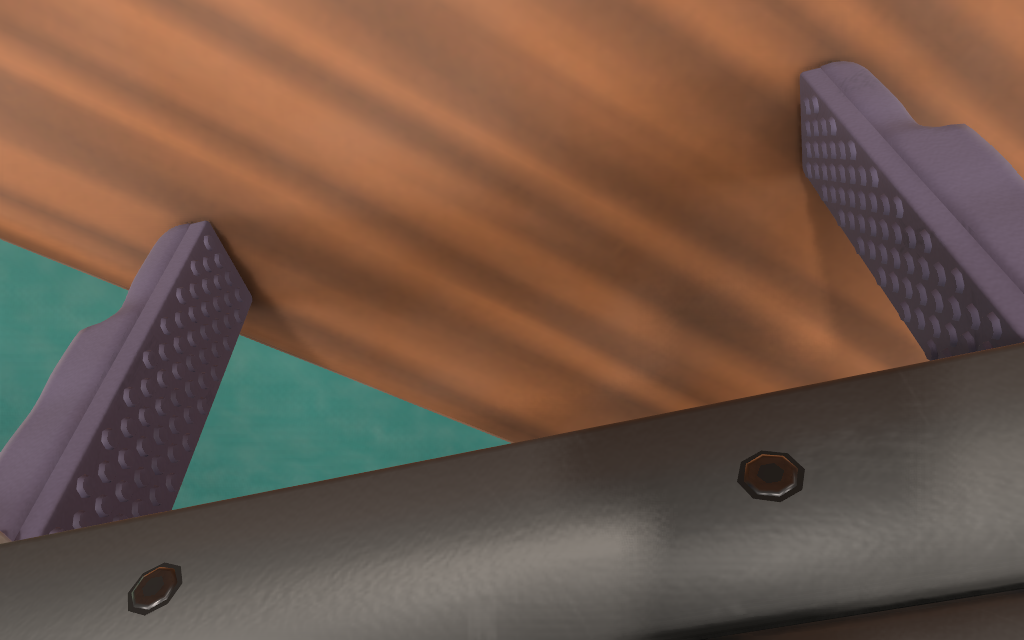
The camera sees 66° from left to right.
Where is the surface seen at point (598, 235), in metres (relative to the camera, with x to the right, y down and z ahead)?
(0.017, -0.017, 0.157)

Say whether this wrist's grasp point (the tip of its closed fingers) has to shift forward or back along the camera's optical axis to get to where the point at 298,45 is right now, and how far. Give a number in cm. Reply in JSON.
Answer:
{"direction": "back", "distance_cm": 1.8}

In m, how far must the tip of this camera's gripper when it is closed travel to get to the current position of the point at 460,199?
0.008

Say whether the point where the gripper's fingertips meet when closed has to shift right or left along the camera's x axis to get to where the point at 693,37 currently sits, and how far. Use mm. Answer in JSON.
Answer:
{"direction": "right", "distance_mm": 32}

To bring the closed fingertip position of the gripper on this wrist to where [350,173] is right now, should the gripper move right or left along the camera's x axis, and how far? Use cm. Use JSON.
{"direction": "left", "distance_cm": 2.8}

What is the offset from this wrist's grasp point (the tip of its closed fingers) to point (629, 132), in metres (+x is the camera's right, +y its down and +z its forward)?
(0.023, -0.010, -0.007)

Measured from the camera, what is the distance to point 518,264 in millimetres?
161

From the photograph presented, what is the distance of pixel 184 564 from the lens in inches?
2.64

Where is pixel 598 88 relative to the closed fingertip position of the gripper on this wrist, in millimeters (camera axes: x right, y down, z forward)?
(17, -17, -12)

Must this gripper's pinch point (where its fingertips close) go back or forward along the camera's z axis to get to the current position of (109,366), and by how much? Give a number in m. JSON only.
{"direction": "back", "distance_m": 0.032}

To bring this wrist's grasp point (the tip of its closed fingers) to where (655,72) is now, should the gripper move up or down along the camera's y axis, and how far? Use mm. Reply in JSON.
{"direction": "up", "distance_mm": 19}

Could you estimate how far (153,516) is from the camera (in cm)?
7.3

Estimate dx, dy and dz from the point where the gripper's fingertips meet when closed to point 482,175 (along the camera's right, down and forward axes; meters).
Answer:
(-0.004, -0.003, -0.002)

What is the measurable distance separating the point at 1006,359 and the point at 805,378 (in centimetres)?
12.3

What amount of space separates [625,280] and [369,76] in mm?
64

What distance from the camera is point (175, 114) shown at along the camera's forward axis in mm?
140

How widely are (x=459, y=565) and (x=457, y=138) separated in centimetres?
9.8

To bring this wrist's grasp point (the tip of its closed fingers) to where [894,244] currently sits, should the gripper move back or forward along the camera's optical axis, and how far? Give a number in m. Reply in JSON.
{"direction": "back", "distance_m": 0.041}

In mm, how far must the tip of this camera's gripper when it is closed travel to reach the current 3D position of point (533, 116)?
17

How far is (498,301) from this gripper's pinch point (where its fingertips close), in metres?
0.03
